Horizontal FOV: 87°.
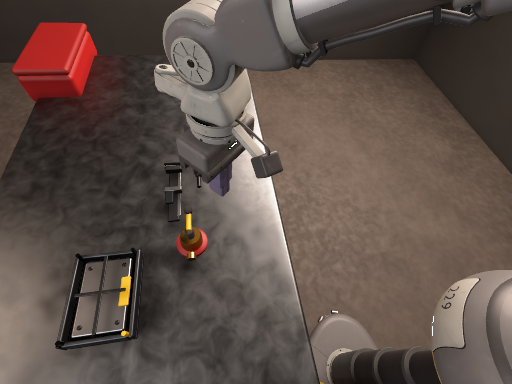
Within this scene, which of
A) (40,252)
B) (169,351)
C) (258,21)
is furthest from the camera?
(40,252)

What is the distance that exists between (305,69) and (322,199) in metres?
1.79

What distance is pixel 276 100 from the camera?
2.74 meters

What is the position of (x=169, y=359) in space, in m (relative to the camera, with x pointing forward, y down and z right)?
(0.701, 0.437, -0.226)

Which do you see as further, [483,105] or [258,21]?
[483,105]

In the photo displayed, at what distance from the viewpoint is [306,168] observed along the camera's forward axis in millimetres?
2262

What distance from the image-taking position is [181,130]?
117.1 cm

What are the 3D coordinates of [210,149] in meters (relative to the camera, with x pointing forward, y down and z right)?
(0.305, -0.048, -0.052)

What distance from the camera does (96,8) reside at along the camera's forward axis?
2482 mm

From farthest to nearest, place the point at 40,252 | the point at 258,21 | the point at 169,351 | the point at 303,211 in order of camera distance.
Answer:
the point at 303,211 > the point at 40,252 > the point at 169,351 > the point at 258,21

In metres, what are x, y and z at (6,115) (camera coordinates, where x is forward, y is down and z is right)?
(2.336, -0.666, -2.172)

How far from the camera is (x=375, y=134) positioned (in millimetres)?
2569

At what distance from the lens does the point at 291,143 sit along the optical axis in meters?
2.41

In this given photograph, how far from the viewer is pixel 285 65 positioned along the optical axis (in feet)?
0.66

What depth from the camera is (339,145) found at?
2447 mm

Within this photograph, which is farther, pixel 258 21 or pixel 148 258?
pixel 148 258

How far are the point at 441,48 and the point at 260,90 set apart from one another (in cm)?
211.9

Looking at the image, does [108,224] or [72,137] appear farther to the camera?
[72,137]

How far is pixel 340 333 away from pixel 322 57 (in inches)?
118.80

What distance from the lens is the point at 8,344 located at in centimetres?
69.2

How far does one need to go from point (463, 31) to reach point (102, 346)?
12.596 feet

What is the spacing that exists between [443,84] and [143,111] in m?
3.30

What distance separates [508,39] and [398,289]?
7.954 ft
